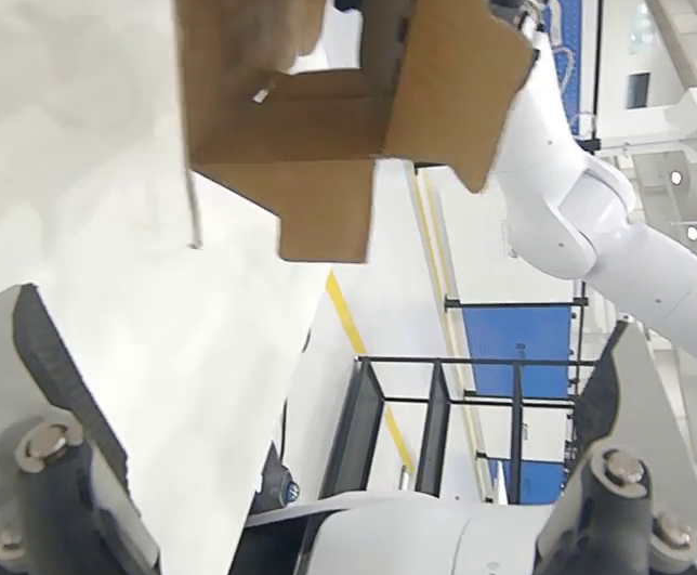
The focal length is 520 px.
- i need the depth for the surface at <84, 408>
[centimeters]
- Depth: 9.1 centimeters.
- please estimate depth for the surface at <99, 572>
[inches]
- The depth is 2.7 inches.
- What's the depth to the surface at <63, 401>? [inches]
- Depth: 3.4 inches.
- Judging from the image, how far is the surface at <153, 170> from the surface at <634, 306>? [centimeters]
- Roughly 50.8 centimeters.
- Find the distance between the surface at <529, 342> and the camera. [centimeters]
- I'd say 391.8 centimeters.
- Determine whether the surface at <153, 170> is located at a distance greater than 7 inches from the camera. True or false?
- True
